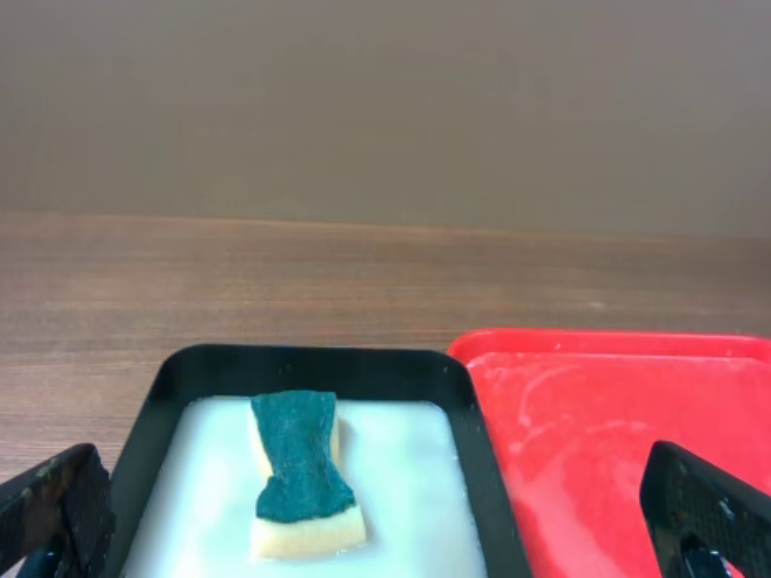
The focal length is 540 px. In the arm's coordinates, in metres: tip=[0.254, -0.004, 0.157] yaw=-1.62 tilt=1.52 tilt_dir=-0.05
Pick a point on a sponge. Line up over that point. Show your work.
Sponge: at (307, 522)
Going straight down, the gripper lands: below the image
Error right in the image ~ -0.021 m
Error up in the image ~ 0.096 m
Image right, in the arm's axes = (cos(yaw), sin(yaw)) = (cos(-1.62), sin(-1.62)) = (-0.049, -0.999)
Image up, in the arm's axes = (-sin(yaw), cos(yaw)) = (0.999, -0.049)
Move = error right * image right + error up * image up = -0.021 * (-0.049, -0.999) + 0.096 * (0.999, -0.049) = (0.097, 0.016) m
Goal = tip + move = (0.254, -0.004) + (0.097, 0.016) = (0.351, 0.012) m
Length of the move = sqrt(0.097**2 + 0.016**2) = 0.098 m
Lined up already (within 0.02 m)? 0.098 >= 0.02, so no
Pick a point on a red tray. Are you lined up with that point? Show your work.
Red tray: at (590, 394)
Going straight down, the gripper lands: below the image
Error right in the image ~ 0.167 m
Error up in the image ~ 0.228 m
Image right, in the arm's axes = (cos(yaw), sin(yaw)) = (cos(-1.62), sin(-1.62)) = (-0.049, -0.999)
Image up, in the arm's axes = (-sin(yaw), cos(yaw)) = (0.999, -0.049)
Move = error right * image right + error up * image up = 0.167 * (-0.049, -0.999) + 0.228 * (0.999, -0.049) = (0.220, -0.178) m
Goal = tip + move = (0.254, -0.004) + (0.220, -0.178) = (0.474, -0.182) m
Length of the move = sqrt(0.220**2 + (-0.178)**2) = 0.283 m
Lined up (within 0.02 m)? 0.283 >= 0.02, so no
